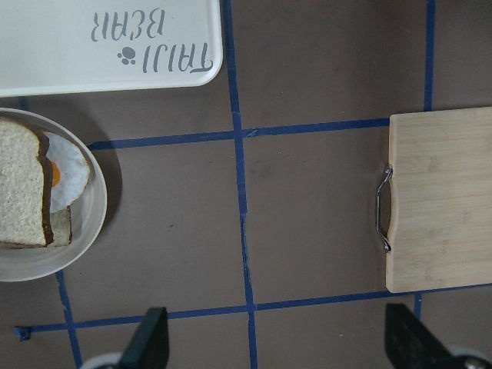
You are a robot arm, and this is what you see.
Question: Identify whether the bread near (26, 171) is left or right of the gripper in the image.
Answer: left

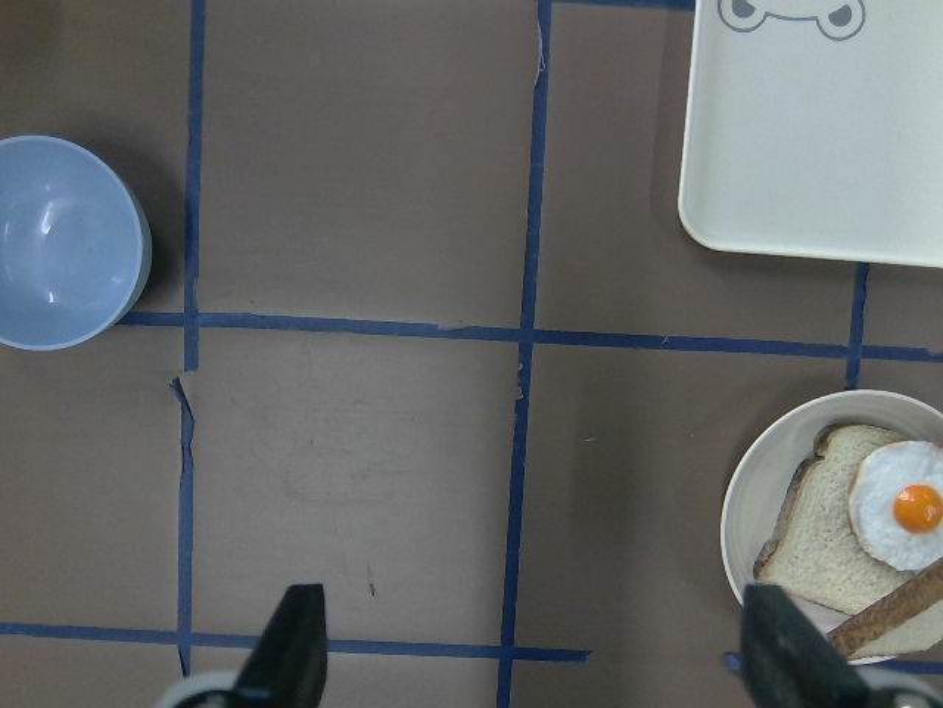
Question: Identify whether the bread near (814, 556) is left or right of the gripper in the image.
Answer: right

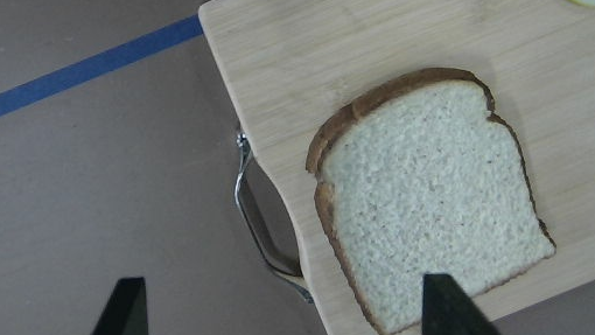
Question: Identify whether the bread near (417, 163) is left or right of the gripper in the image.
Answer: right

